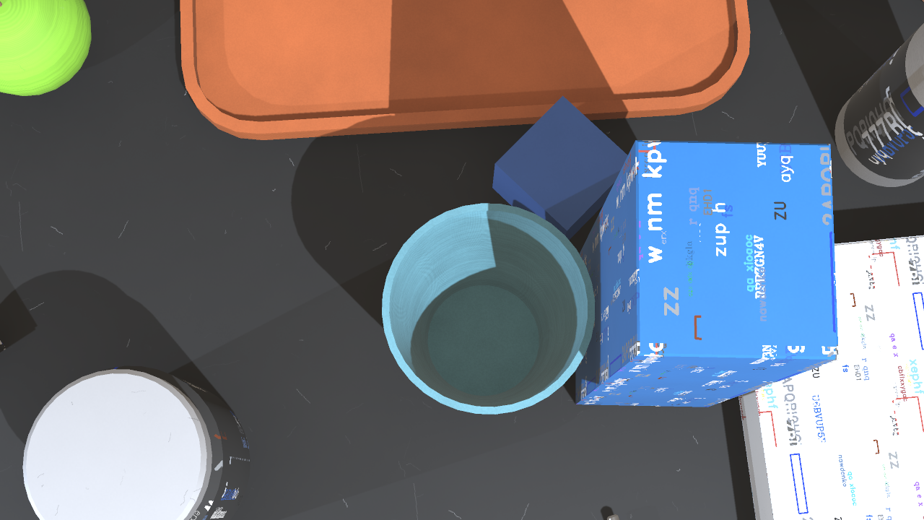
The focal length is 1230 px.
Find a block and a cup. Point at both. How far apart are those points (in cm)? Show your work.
Block: at (560, 169), depth ≈ 57.7 cm
Cup: at (488, 308), depth ≈ 60.7 cm
Difference in the image plane ≈ 7.4 cm
Depth difference = 60.7 - 57.7 = 3.0 cm
Total distance = sqrt(difference in the image plane^2 + depth difference^2) = sqrt(7.4^2 + 3.0^2) = 8.0 cm
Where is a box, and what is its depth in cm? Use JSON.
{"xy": [710, 273], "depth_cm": 39.8}
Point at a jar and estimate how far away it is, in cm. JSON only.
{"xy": [136, 451], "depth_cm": 50.3}
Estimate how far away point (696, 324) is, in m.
0.395
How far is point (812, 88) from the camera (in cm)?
63.3
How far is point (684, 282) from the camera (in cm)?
39.8
